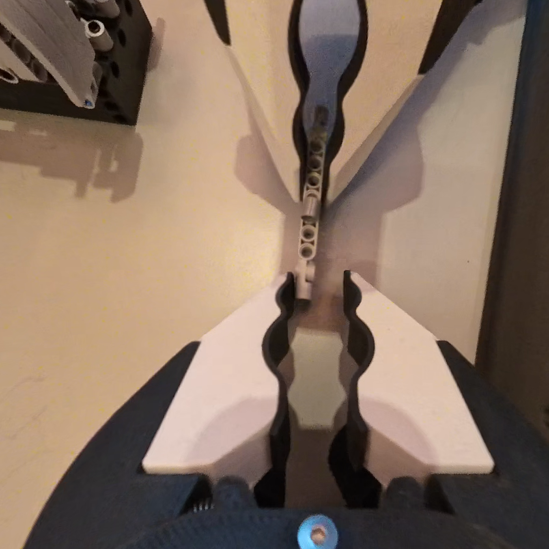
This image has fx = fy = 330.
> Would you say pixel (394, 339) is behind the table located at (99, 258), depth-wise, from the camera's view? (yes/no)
no
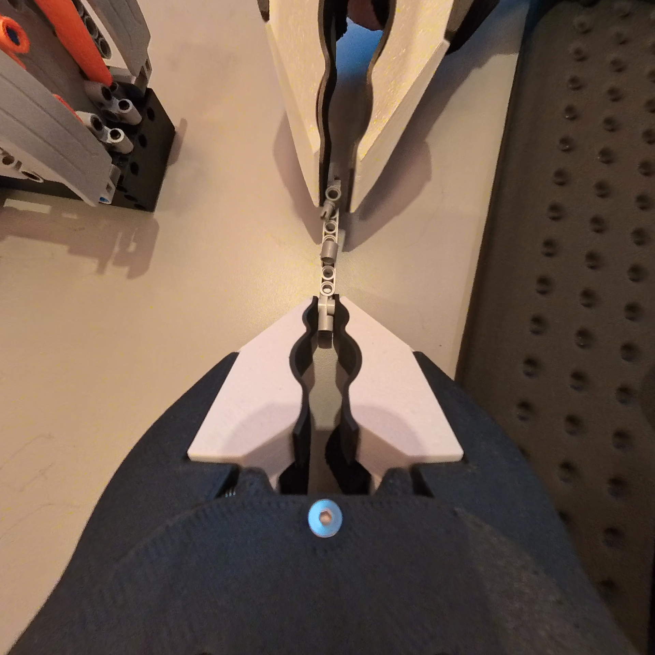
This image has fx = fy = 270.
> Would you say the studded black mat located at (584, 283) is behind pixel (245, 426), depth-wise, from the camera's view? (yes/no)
yes
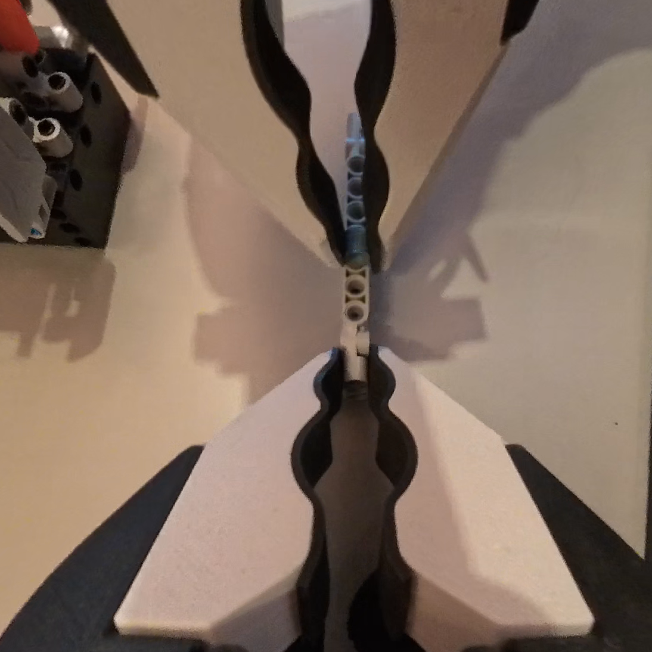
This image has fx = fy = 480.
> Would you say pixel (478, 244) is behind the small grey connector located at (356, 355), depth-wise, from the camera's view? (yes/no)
yes
